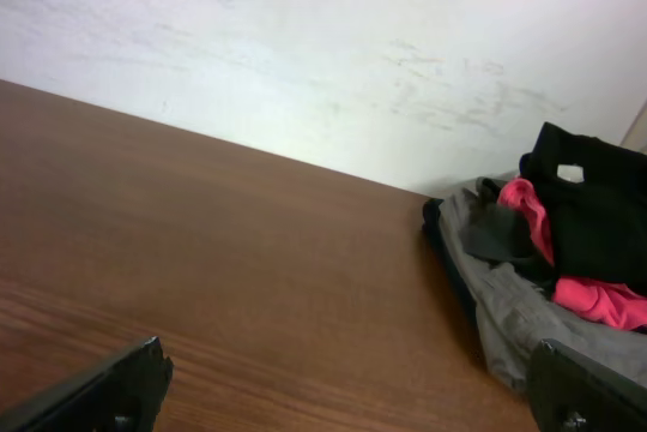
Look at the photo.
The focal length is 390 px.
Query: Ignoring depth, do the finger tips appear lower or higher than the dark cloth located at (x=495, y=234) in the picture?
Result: lower
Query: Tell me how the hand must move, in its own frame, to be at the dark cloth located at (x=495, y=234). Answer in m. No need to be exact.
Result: right: 0.15 metres, down: 0.11 metres, forward: 0.27 metres
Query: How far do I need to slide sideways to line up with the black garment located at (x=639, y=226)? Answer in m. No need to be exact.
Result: right: 0.25 metres
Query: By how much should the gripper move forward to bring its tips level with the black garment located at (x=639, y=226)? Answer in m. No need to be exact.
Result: 0.22 metres
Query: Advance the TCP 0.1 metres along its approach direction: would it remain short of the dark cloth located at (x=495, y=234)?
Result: yep
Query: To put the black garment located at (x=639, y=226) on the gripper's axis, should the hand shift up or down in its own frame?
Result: down
